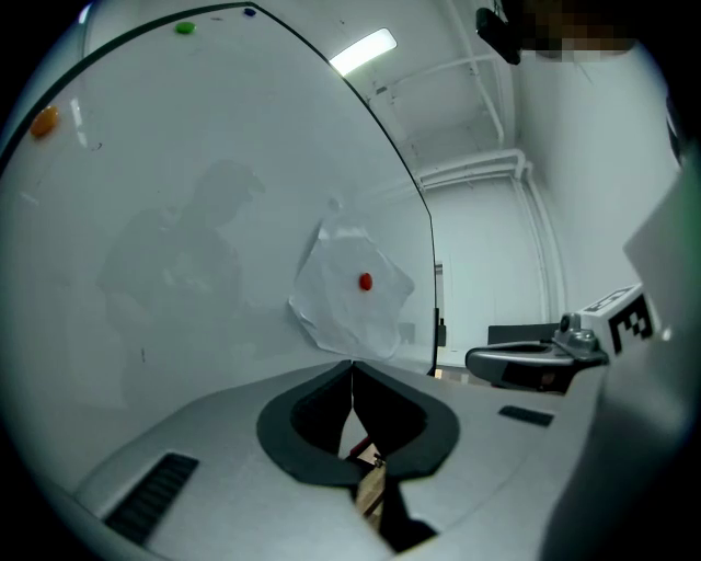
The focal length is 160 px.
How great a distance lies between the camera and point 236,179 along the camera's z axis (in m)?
0.121

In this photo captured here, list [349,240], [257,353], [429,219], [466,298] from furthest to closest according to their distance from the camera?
1. [466,298]
2. [429,219]
3. [349,240]
4. [257,353]

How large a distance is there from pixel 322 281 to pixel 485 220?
227.9 centimetres

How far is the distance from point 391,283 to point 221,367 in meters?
0.331

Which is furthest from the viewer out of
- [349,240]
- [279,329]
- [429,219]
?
[429,219]

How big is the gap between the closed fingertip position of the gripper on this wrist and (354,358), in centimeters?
14.7

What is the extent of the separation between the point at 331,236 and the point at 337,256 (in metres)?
0.030

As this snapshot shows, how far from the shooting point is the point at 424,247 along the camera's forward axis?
27.22 inches

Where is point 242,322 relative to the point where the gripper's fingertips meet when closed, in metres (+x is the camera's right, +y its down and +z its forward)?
(-0.101, -0.018, 0.015)

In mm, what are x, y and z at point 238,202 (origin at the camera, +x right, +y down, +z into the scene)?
(-102, -72, 125)

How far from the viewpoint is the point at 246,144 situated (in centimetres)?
12.5

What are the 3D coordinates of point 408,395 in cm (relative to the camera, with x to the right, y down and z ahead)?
(2.4, 4.7, 5.9)

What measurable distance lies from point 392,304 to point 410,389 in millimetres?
307

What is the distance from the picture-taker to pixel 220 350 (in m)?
0.108

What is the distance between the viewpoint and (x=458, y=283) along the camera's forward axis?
168.2cm

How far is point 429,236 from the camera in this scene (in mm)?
841

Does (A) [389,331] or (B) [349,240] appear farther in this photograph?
(A) [389,331]

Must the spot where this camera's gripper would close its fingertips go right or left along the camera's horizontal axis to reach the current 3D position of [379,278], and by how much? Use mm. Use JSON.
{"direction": "right", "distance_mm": 49}

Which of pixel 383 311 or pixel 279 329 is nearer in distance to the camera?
pixel 279 329

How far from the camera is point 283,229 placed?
0.163m

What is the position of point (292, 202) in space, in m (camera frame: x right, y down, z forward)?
(-0.066, -0.090, 0.173)

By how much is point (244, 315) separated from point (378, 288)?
237 millimetres

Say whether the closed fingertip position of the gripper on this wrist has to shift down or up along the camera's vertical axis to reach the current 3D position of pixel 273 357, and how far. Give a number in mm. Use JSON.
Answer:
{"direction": "down", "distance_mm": 21}

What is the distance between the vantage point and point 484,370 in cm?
11.4

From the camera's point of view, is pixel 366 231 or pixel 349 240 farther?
pixel 366 231

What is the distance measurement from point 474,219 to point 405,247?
1.922 metres

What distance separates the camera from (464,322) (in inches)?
61.40
